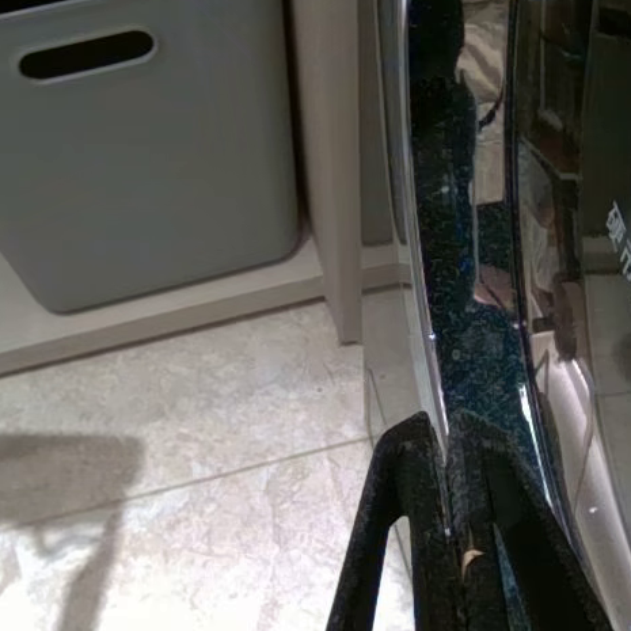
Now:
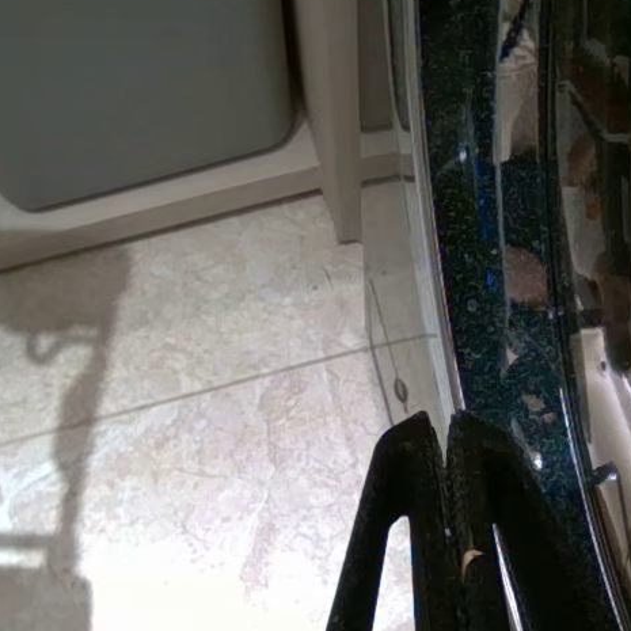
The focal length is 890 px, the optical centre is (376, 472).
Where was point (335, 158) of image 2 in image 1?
[338, 268]
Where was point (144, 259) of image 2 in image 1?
[161, 358]
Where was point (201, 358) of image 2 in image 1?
[212, 447]
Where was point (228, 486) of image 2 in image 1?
[235, 565]
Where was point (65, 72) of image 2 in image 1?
[102, 190]
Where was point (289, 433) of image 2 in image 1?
[293, 516]
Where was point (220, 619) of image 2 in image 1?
out of view
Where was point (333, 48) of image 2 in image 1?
[337, 169]
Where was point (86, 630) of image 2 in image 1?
out of view
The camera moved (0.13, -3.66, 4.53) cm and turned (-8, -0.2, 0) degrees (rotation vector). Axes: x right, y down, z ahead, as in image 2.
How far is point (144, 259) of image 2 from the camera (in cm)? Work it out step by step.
Match in image 1: (161, 358)
Lens distortion: small
With the camera's turn undone = (161, 358) rotated by (8, 0.2, 0) degrees = (158, 229)
Shift in y = 229 − 259 = -30 px
Pixels from centre = 229 − 472 = -243 px
Depth = (focal length × move down − pixels from centre × move ahead) / shift = (890 × (-3.66) − (-243) × 4.53) / (-30) = (-3257.4 − (-1100.79)) / (-30) = -2156.61 / (-30) = 71.9 cm
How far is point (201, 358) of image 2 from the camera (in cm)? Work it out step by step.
Match in image 1: (212, 447)
Lens distortion: small
With the camera's turn undone = (212, 447) rotated by (8, 0.2, 0) degrees = (213, 321)
Shift in y = 321 − 358 = -37 px
Pixels from centre = 321 − 472 = -151 px
Depth = (focal length × move down − pixels from centre × move ahead) / shift = (890 × (-3.66) − (-151) × 4.53) / (-37) = (-3257.4 − (-684.03)) / (-37) = -2573.37 / (-37) = 69.6 cm
